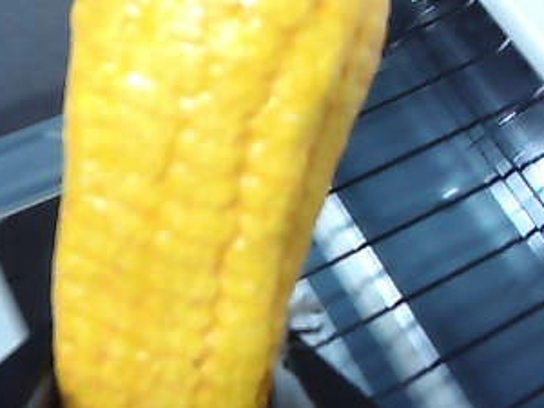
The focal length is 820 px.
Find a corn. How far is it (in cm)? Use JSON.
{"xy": [205, 169], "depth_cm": 9.1}
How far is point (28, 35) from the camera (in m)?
0.41
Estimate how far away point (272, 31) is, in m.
0.09
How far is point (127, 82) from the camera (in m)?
0.09
